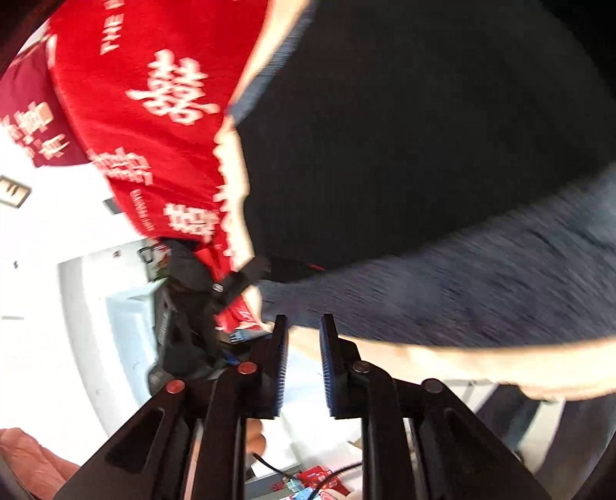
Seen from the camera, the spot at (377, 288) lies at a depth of 6.4 inches.
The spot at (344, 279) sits 7.5 inches from the camera.
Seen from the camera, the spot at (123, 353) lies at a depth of 110.0 inches.
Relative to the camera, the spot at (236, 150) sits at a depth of 14.1 inches.
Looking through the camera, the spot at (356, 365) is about 3.2 inches away.
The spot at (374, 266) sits 6.6 inches from the camera.
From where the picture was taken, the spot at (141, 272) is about 106.4 inches away.
